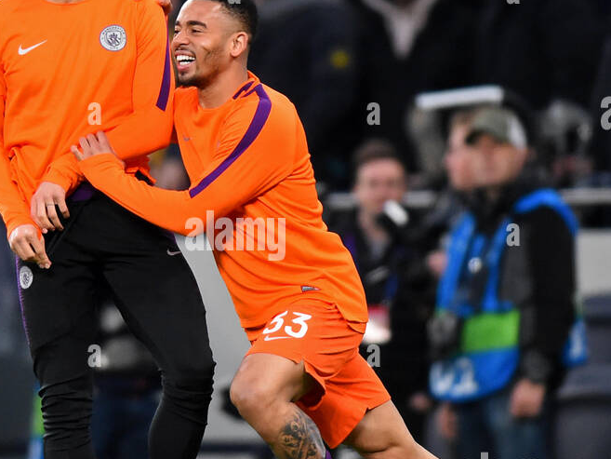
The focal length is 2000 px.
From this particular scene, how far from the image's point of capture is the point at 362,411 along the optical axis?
674 cm

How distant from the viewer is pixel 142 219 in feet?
21.8

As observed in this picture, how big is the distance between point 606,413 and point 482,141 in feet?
6.34

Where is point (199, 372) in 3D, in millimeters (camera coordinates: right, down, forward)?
(-347, 469, 6545)

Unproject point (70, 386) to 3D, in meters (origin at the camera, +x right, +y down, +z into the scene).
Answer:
(-0.77, 0.51, 6.50)

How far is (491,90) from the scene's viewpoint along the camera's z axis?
11.3 meters

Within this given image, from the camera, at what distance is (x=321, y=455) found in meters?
6.75

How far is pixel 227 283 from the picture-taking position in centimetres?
677

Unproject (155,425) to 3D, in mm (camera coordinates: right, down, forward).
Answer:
(-501, 657, 6683)

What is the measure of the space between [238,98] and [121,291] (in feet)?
2.56

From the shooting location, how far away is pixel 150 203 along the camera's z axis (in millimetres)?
6526

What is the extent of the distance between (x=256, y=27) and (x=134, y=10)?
453mm

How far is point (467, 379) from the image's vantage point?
1074 cm

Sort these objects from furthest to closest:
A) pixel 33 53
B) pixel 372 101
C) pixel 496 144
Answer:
pixel 372 101 > pixel 496 144 > pixel 33 53

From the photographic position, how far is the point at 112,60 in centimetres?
665

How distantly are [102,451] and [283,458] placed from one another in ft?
17.3

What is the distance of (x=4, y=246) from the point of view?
13509 millimetres

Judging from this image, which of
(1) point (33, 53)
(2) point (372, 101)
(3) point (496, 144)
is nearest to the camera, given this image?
(1) point (33, 53)

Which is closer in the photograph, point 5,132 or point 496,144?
point 5,132

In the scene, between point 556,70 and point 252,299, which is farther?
point 556,70

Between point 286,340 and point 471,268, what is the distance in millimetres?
4369

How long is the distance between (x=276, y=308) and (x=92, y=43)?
1.08 m

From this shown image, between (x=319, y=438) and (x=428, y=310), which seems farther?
(x=428, y=310)
